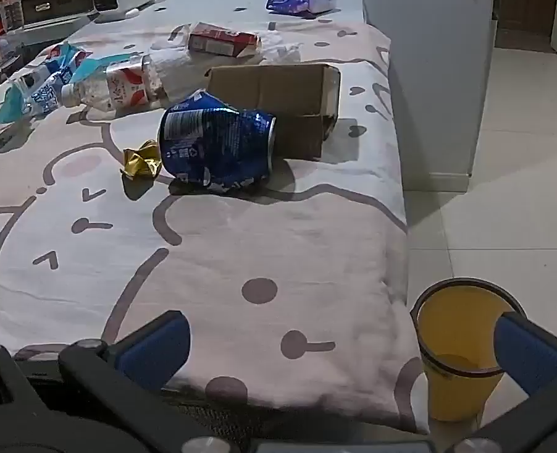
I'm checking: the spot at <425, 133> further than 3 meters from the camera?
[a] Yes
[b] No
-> b
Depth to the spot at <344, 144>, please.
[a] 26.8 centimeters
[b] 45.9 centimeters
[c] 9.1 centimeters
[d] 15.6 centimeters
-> b
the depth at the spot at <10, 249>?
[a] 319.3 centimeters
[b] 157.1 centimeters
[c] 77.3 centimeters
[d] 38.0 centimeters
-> d
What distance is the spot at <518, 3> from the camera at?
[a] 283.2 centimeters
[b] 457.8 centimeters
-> a
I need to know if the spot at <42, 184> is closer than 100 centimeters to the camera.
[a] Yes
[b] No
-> a
